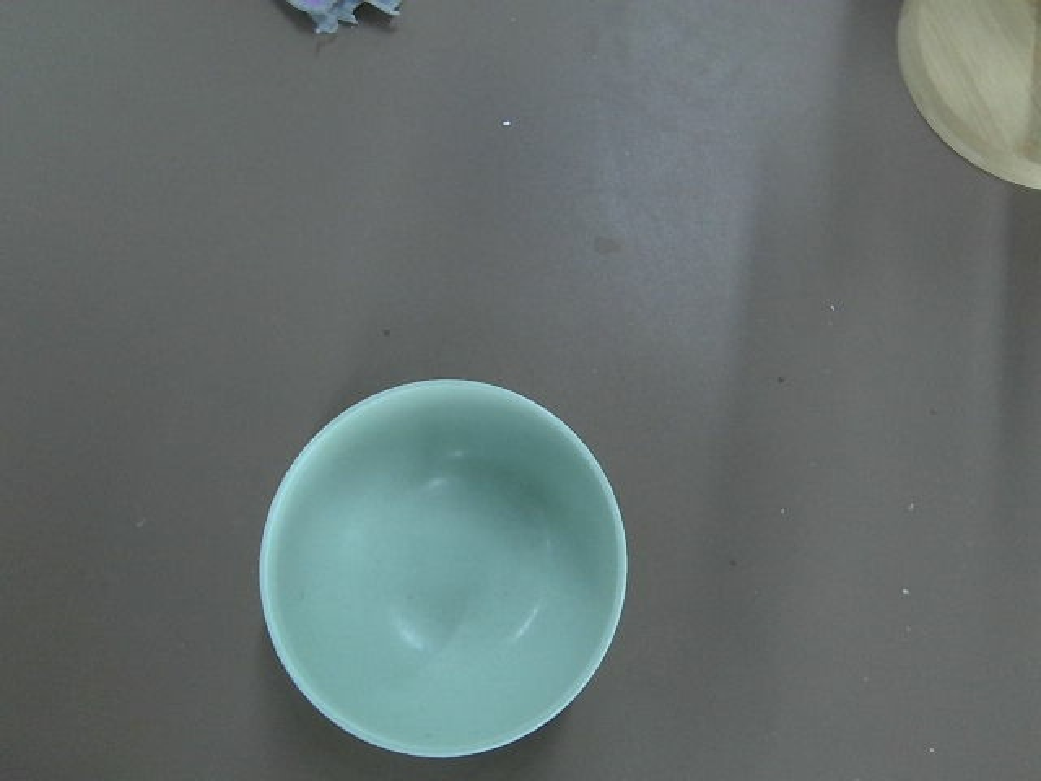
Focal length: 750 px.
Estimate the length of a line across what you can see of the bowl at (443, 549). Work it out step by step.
Real size ≈ 13.4 cm
Opposite edges: (261, 568), (625, 568)
Size in pixels = 625 − 261 = 364 px
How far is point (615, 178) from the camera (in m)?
0.369
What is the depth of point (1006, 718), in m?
0.315
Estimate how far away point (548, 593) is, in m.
0.316
